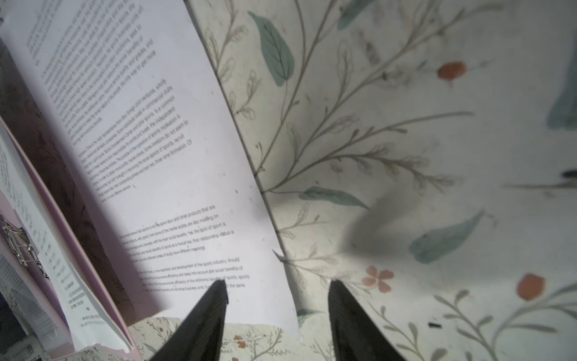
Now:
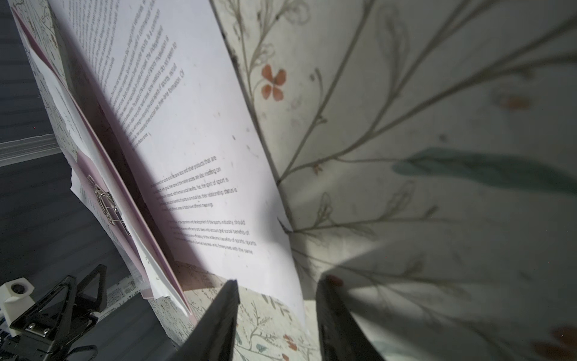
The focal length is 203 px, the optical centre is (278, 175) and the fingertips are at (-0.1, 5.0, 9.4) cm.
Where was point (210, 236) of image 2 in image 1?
[196, 279]
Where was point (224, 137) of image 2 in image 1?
[226, 191]
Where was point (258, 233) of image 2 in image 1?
[253, 267]
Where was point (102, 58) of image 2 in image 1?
[84, 116]
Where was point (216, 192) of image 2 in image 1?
[211, 236]
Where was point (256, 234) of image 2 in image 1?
[251, 267]
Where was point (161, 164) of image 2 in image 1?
[142, 214]
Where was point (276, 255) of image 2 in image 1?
[270, 283]
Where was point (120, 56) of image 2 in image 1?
[112, 118]
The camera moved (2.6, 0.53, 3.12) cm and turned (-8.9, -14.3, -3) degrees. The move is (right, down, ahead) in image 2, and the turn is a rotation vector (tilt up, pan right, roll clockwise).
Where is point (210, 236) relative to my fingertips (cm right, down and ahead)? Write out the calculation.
Match in image 1: (196, 279)
Lens distortion: small
Without the rotation = (196, 279) rotated by (8.9, 14.3, 3) degrees = (250, 234)
Parallax in x = 250 − 210 = 40 px
Pixels from centre = 250 − 278 = -28 px
Depth = (focal length × move right − pixels from centre × move ahead) ÷ parallax = (203 × 2.6 − (-28) × 3.12) ÷ 40 = (527.8 − (-87.36)) ÷ 40 = 615.16 ÷ 40 = 15.4 cm
Right of the camera ≈ -5.2 cm
Down from the camera ≈ 4.3 cm
Offset = (right, down, depth) − fingertips = (-5.2, 4.3, 15.4) − (-0.1, 5.0, 9.4) = (-5.1, -0.7, 6.0) cm
Between the fingers? no
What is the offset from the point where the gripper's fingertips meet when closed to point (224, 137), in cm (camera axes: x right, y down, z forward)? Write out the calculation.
Match in image 1: (226, 191)
Lens distortion: small
Without the rotation = (226, 191) rotated by (8.9, 14.3, 3) degrees = (278, 158)
Parallax in x = 278 − 224 = 54 px
Pixels from centre = 278 − 278 = 0 px
Depth = (focal length × move right − pixels from centre × move ahead) ÷ parallax = (203 × 2.6 − 0 × 3.12) ÷ 54 = (527.8 − 0) ÷ 54 = 527.8 ÷ 54 = 9.8 cm
Right of the camera = (x − centre x) × depth ÷ focal length = (224 − 278) × 9.8 ÷ 203 = -2.6 cm
Down from the camera = (y − centre y) × depth ÷ focal length = (137 − 175) × 9.8 ÷ 203 = -1.8 cm
Offset = (right, down, depth) − fingertips = (-2.6, -1.8, 9.8) − (-0.1, 5.0, 9.4) = (-2.5, -6.8, 0.4) cm
Between the fingers? no
